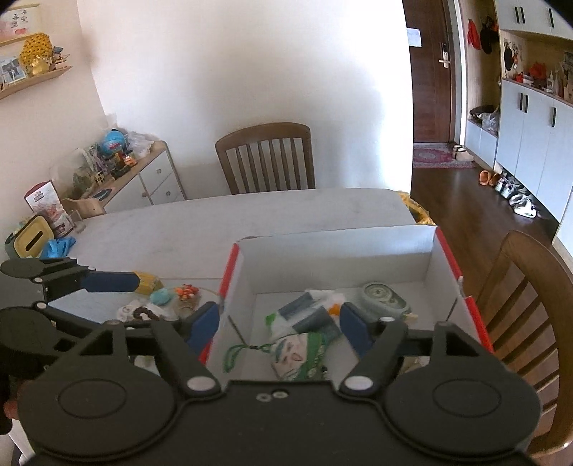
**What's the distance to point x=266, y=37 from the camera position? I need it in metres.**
0.919 m

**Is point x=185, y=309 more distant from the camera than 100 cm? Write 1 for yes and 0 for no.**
0

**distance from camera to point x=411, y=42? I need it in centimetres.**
184.1 cm

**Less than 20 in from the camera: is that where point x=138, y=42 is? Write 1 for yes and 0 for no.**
0

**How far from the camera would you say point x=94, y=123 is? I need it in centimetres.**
109.1 cm

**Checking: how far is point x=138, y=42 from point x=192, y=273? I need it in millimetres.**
1271 mm

